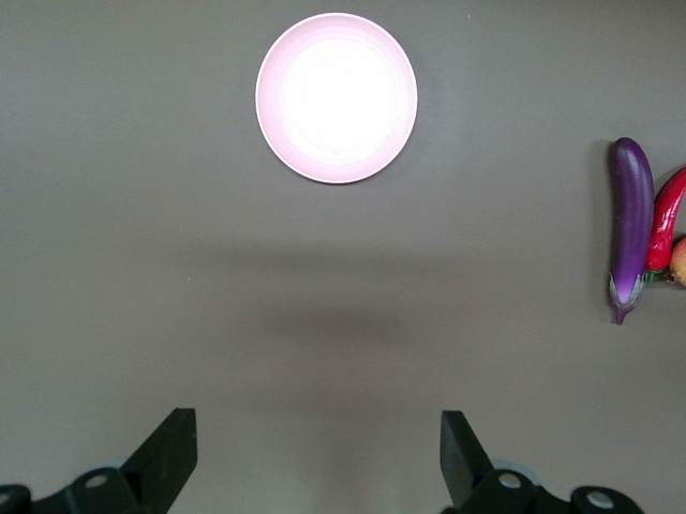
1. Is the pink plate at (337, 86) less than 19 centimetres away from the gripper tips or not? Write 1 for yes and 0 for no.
0
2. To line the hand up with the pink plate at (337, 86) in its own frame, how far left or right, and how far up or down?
left 0.2 centimetres, then up 24.9 centimetres
